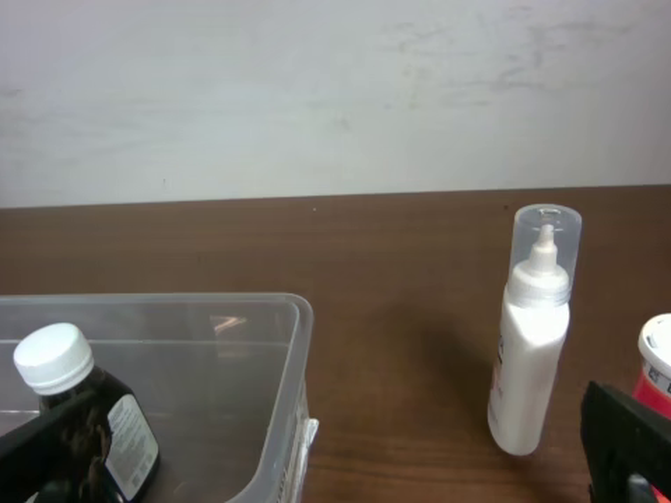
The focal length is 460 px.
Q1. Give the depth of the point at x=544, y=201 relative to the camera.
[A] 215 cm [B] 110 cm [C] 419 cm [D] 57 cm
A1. D

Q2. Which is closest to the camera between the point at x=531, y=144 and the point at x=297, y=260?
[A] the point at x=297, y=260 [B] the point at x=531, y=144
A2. A

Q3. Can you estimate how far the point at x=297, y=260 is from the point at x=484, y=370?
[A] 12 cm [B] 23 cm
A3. B

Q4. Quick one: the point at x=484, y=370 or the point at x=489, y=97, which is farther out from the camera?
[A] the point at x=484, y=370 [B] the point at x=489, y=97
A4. B

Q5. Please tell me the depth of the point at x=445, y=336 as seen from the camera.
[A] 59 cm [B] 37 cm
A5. B

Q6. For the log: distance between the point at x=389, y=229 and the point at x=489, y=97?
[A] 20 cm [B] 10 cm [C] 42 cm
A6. A

